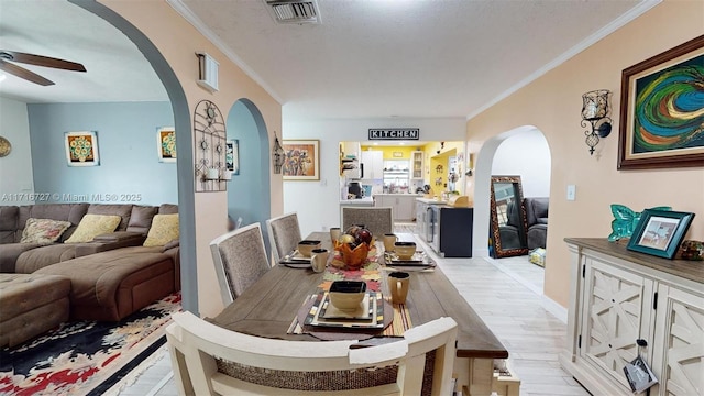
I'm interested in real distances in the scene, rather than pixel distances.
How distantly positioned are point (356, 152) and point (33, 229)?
19.4 feet

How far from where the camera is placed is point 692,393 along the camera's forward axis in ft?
3.84

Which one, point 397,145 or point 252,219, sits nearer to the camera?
point 252,219

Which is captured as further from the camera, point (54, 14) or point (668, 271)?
point (54, 14)

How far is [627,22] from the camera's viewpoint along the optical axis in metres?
1.93

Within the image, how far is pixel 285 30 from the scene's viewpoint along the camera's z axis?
7.02ft

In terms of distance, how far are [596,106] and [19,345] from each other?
463 cm

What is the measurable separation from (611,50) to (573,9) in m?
0.52

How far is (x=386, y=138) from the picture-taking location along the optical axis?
5.19 m

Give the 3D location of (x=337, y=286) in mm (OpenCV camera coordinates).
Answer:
(-53, 317, 1000)

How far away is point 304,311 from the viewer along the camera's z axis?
101cm

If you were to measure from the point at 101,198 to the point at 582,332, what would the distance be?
18.6 ft

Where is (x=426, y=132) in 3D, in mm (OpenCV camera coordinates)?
(1385, -1221, 5203)

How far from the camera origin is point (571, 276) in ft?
6.10

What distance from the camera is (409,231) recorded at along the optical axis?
7.03 meters

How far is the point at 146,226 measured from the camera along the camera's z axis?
11.7 ft

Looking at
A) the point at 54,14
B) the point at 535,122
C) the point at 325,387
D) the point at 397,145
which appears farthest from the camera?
the point at 397,145

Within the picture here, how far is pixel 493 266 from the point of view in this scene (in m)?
4.15

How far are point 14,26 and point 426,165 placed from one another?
26.5 ft

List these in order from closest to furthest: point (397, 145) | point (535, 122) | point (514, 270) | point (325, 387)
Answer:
point (325, 387), point (535, 122), point (514, 270), point (397, 145)

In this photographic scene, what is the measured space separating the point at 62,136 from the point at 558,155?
20.7 feet

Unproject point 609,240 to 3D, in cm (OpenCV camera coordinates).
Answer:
(165, 27, 179)

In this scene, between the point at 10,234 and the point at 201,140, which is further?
the point at 10,234
